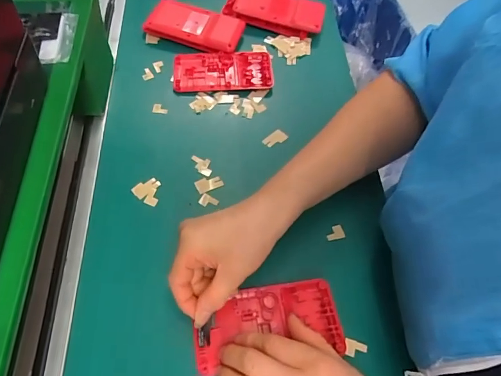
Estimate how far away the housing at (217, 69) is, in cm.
50.4
